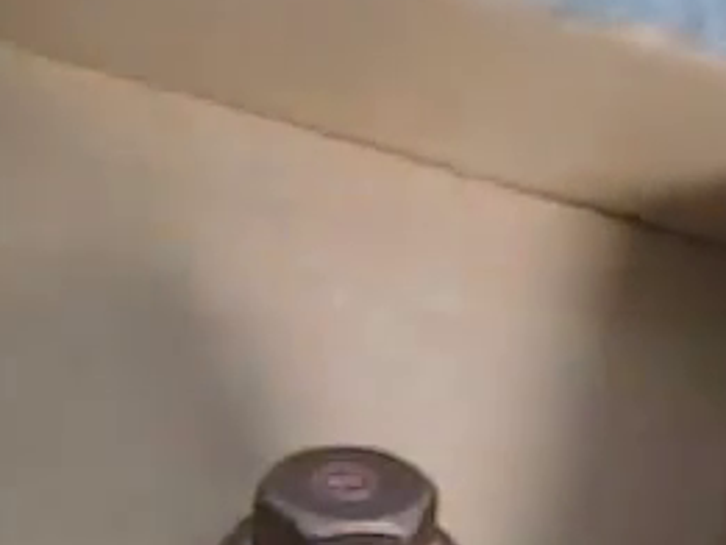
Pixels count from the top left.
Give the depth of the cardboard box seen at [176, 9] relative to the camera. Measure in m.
0.157 m
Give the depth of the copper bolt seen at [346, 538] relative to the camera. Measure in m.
0.101 m
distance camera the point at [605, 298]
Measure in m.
0.175 m
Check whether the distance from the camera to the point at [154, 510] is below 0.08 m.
no
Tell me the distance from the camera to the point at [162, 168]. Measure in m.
0.178 m
